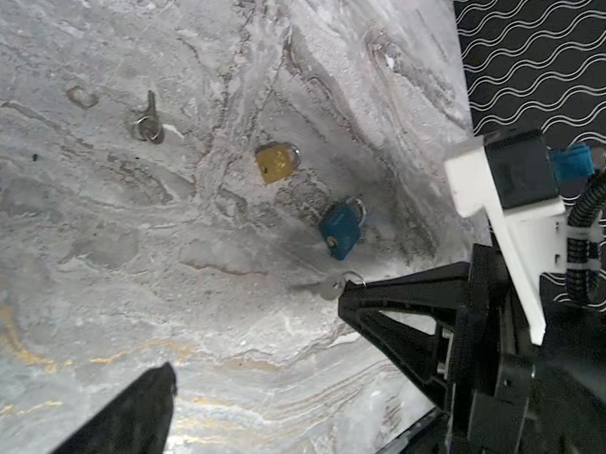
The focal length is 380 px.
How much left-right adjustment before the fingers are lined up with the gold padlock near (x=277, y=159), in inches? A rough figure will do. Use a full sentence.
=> Seen from the wrist camera, the gold padlock near (x=277, y=159) is offset from the fingertips by 2 inches left.
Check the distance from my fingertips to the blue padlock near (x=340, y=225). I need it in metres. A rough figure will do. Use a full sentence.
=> The distance from the fingertips to the blue padlock near (x=340, y=225) is 0.24 metres.
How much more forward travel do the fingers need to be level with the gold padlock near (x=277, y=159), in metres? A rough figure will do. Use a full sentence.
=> The remaining forward travel before the fingers are even with the gold padlock near (x=277, y=159) is 0.21 metres.
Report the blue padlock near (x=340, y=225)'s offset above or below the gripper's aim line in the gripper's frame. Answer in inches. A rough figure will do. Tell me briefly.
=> You'd move 4 inches down.
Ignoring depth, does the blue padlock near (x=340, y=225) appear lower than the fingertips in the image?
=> No.
